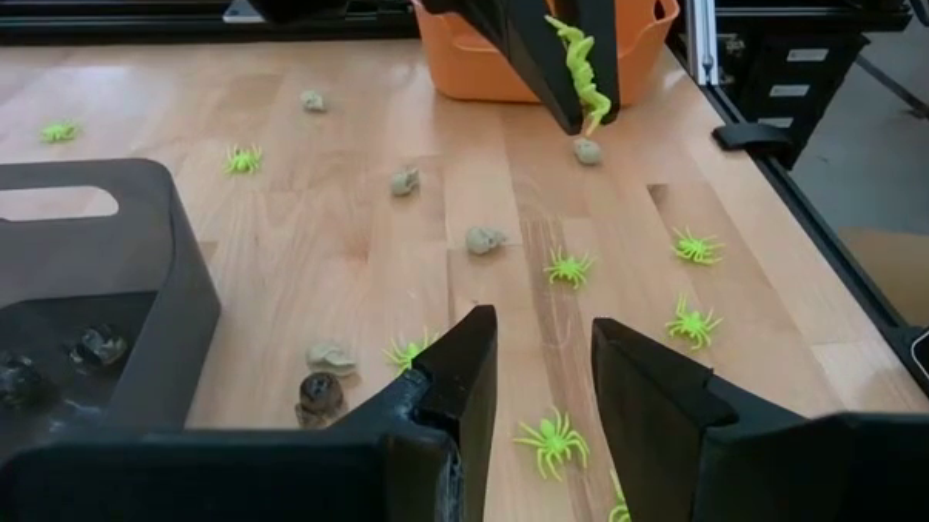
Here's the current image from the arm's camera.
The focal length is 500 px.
The gripper backs away from the green spider at (556, 439) by moving to the left.
Side of the gripper the orange tray at (473, 76) is on (as seen in the image): left
the green spider at (556, 439) is the destination; in depth from the camera, the orange tray at (473, 76) goes closer
Toward the orange tray at (473, 76), the green spider at (556, 439) must move in the image in this vertical direction: up.
